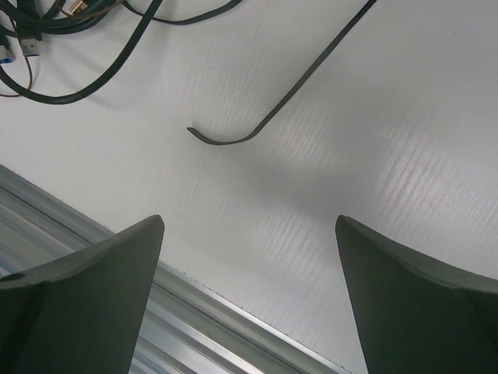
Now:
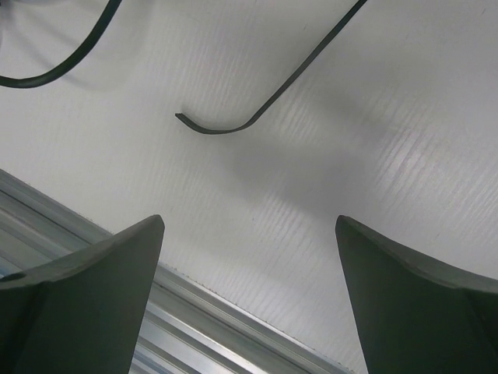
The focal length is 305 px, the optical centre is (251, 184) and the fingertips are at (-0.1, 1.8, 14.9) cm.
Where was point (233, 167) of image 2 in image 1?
[239, 175]
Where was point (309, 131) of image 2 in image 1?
[306, 141]
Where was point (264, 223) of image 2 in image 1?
[268, 226]
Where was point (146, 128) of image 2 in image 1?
[161, 142]
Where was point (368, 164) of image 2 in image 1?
[362, 170]
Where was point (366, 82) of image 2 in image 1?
[357, 97]
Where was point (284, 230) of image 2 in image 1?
[285, 233]
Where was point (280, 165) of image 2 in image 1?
[282, 172]
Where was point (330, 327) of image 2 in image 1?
[332, 330]
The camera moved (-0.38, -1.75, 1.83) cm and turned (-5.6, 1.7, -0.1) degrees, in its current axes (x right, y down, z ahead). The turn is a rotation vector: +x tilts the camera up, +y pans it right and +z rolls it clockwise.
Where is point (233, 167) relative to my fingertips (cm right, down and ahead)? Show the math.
Same point in image 1: (239, 175)
Lens distortion: small
With the camera's turn undone = (239, 175) rotated by (5.6, -1.7, 0.1) degrees = (230, 145)
Shift in y = 145 - 167 = -22 px
Pixels from centre = 145 - 184 = -39 px
Depth = (focal length × move down - pixels from centre × move ahead) / shift = (305 × (-1.75) - (-39) × 1.83) / (-22) = (-533.75 - (-71.37)) / (-22) = -462.38 / (-22) = 21.0 cm
Right of the camera = (x - centre x) × depth / focal length = (233 - 251) × 21.0 / 305 = -1.2 cm
Down from the camera = (y - centre y) × depth / focal length = (167 - 184) × 21.0 / 305 = -1.2 cm
From the fingertips = (right, down, depth) - fingertips = (-1.2, -1.2, 21.0) - (-0.1, 1.8, 14.9) = (-1.1, -3.0, 6.1) cm
Would the fingertips close on that exact spot? no
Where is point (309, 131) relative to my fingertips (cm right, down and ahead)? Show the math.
Same point in image 1: (306, 141)
Lens distortion: small
With the camera's turn undone = (306, 141) rotated by (5.6, -1.7, 0.1) degrees = (298, 110)
Shift in y = 110 - 131 = -21 px
Pixels from centre = 110 - 184 = -74 px
Depth = (focal length × move down - pixels from centre × move ahead) / shift = (305 × (-1.75) - (-74) × 1.83) / (-21) = (-533.75 - (-135.42)) / (-21) = -398.33 / (-21) = 19.0 cm
Right of the camera = (x - centre x) × depth / focal length = (309 - 251) × 19.0 / 305 = 3.6 cm
Down from the camera = (y - centre y) × depth / focal length = (131 - 184) × 19.0 / 305 = -3.3 cm
From the fingertips = (right, down, depth) - fingertips = (3.6, -3.3, 19.0) - (-0.1, 1.8, 14.9) = (3.7, -5.1, 4.1) cm
Would the fingertips close on that exact spot? no
